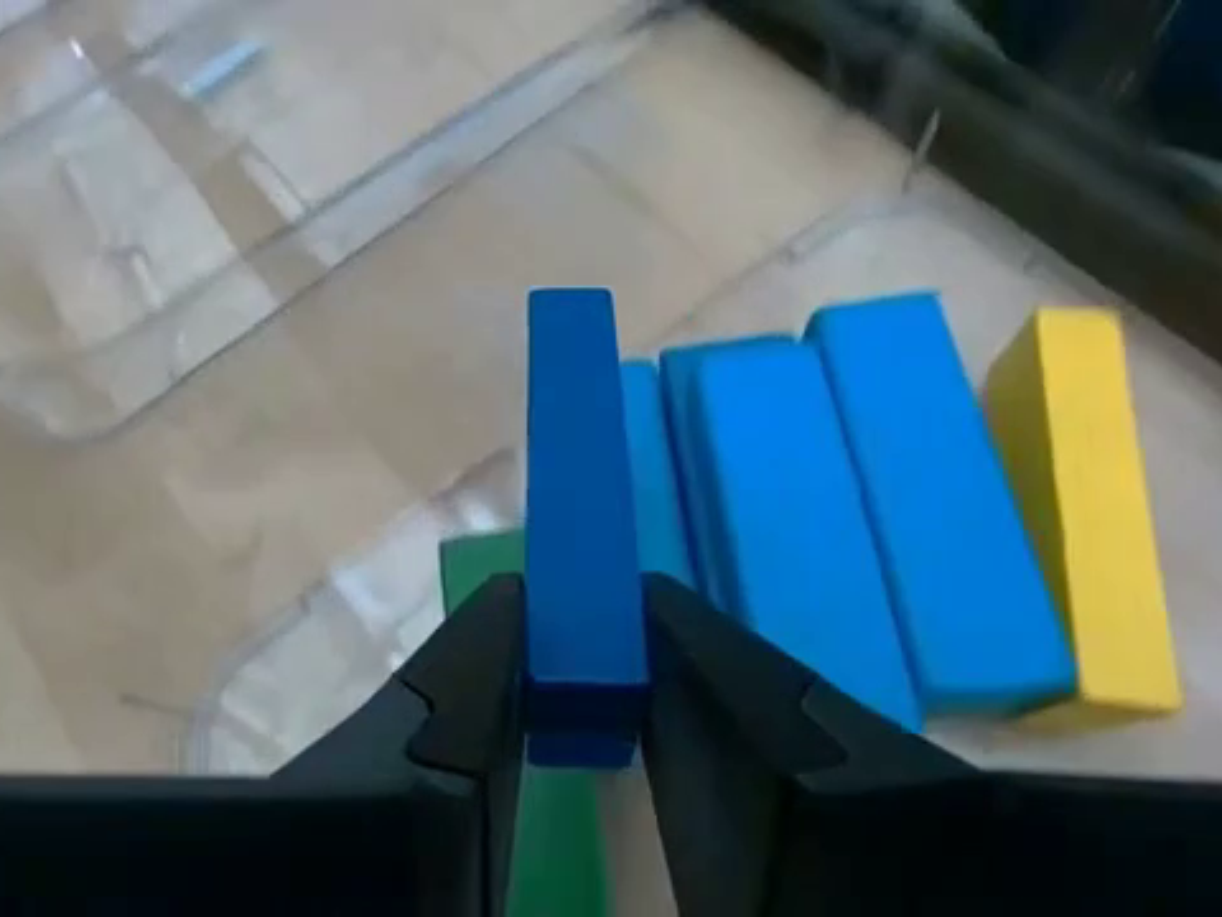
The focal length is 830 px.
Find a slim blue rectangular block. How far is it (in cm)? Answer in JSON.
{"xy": [574, 510], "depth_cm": 10.9}
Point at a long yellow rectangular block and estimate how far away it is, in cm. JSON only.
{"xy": [1085, 497], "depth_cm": 14.9}
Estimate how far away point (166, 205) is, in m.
0.247
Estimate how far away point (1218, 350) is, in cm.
17.9
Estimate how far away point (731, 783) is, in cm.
6.9
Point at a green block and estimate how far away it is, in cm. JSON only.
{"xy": [474, 556], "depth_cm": 16.6}
